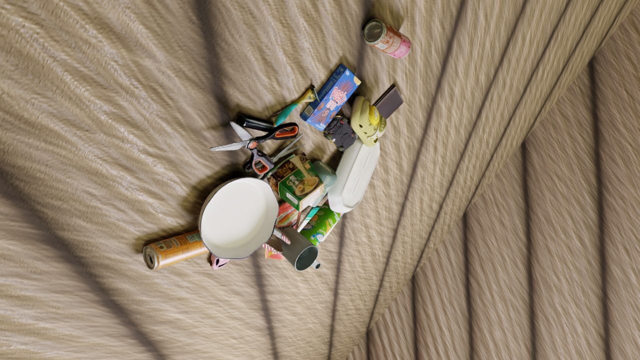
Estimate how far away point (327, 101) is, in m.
1.08
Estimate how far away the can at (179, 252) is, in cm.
104.5
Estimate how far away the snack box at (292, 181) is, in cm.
115.0
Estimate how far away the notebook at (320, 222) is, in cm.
153.7
